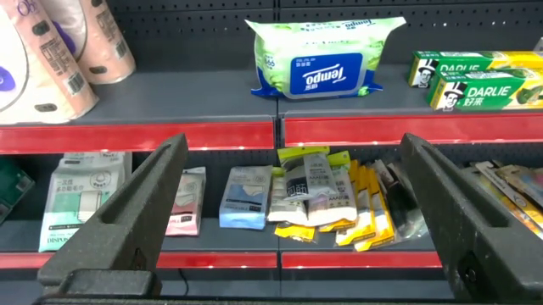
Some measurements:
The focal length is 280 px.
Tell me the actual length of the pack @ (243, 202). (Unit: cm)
17.5
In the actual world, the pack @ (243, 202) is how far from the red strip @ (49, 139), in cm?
44.2
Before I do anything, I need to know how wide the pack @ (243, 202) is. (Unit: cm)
11.8
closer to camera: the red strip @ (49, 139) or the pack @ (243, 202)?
red strip
